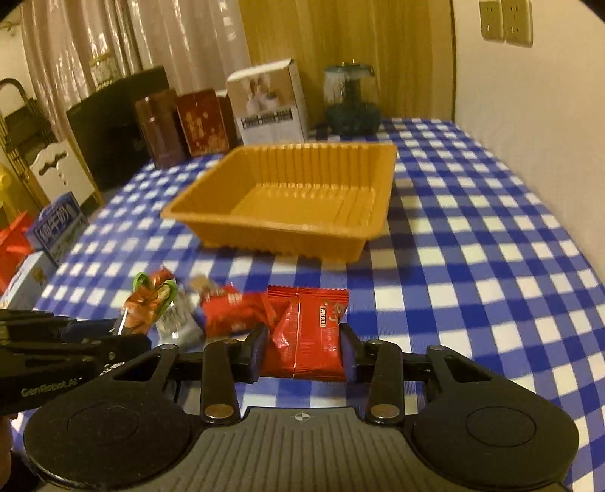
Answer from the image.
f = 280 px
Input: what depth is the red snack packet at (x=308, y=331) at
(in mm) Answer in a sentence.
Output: The z-distance from the camera to the red snack packet at (x=308, y=331) is 132 mm.
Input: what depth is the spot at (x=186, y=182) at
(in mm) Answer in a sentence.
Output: The z-distance from the camera to the spot at (x=186, y=182) is 543 mm.
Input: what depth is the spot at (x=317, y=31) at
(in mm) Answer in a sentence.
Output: The z-distance from the camera to the spot at (x=317, y=31) is 492 mm.
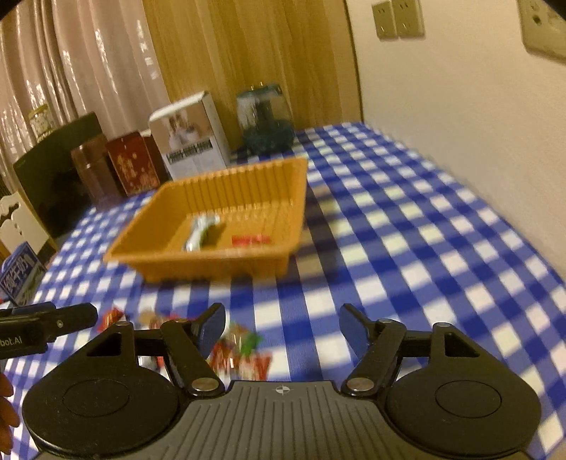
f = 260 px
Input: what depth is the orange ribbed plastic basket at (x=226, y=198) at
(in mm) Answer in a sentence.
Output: The z-distance from the camera to the orange ribbed plastic basket at (x=226, y=198) is 440 mm.
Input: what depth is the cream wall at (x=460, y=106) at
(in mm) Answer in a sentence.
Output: The z-distance from the camera to the cream wall at (x=460, y=106) is 305 mm.
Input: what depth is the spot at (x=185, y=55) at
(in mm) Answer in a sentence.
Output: The z-distance from the camera to the spot at (x=185, y=55) is 504 mm.
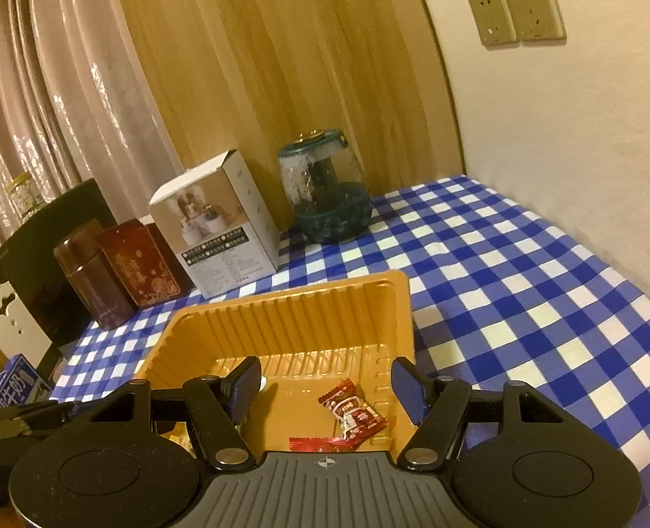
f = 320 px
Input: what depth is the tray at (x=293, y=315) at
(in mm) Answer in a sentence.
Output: The z-distance from the camera to the tray at (x=293, y=315) is 316 mm.
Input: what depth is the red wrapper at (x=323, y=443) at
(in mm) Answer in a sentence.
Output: The z-distance from the camera to the red wrapper at (x=323, y=443) is 220 mm.
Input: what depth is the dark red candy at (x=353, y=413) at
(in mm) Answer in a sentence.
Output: The z-distance from the camera to the dark red candy at (x=353, y=413) is 235 mm.
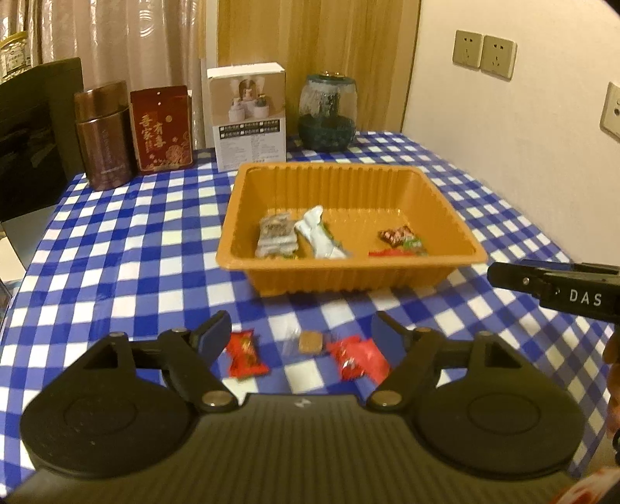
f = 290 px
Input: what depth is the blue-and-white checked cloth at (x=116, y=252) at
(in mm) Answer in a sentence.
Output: The z-distance from the camera to the blue-and-white checked cloth at (x=116, y=252) is 324 mm.
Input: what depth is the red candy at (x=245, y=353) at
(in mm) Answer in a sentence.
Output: The z-distance from the camera to the red candy at (x=245, y=353) is 225 mm.
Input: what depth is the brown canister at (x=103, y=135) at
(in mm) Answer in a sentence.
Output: The z-distance from the camera to the brown canister at (x=103, y=135) is 390 mm.
